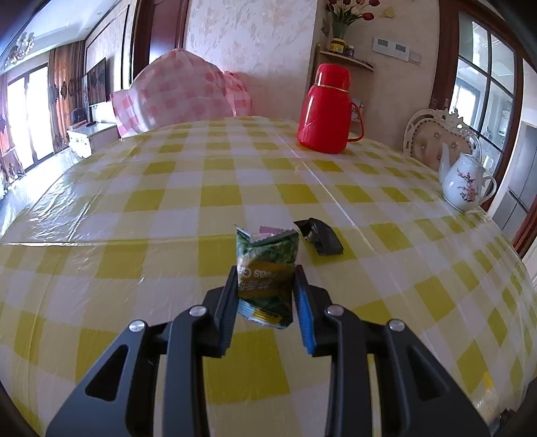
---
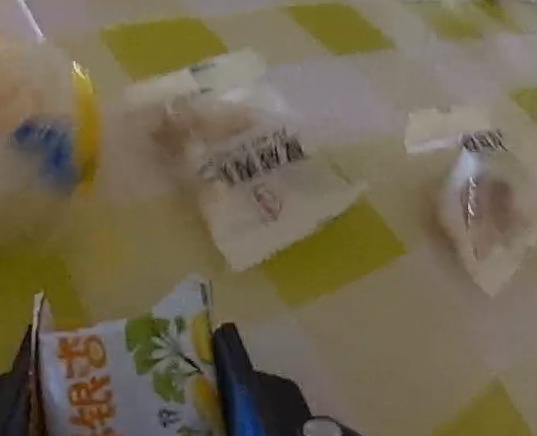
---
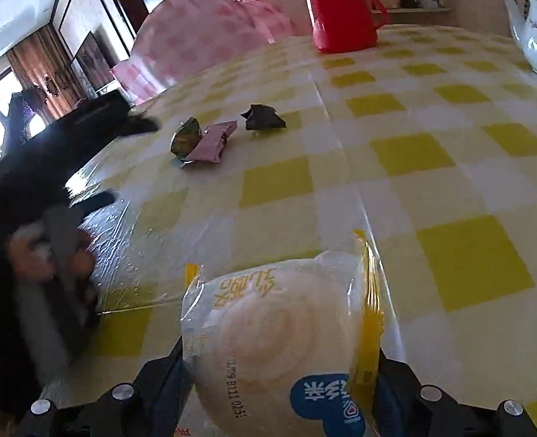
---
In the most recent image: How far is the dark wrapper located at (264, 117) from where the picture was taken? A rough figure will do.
307 millimetres
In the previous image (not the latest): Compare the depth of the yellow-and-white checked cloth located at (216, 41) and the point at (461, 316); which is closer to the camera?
the point at (461, 316)
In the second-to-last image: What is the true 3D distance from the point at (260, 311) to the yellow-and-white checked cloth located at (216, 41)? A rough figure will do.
147 millimetres
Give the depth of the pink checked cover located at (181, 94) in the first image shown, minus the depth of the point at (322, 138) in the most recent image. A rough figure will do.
555 millimetres
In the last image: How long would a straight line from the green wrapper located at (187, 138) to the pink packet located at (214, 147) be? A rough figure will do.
33 millimetres
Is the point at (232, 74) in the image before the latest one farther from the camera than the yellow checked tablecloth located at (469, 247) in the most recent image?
yes
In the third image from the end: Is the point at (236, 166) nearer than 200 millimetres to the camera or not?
no
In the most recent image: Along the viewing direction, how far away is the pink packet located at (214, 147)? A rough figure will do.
283 millimetres
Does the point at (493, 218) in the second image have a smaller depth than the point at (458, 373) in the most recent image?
no
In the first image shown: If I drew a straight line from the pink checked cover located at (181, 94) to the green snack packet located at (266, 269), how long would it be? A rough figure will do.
1062 millimetres
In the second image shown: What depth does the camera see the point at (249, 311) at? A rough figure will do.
145 millimetres
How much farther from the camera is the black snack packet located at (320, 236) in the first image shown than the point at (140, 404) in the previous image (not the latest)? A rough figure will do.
118 millimetres
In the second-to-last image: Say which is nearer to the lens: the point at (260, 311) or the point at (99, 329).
the point at (99, 329)
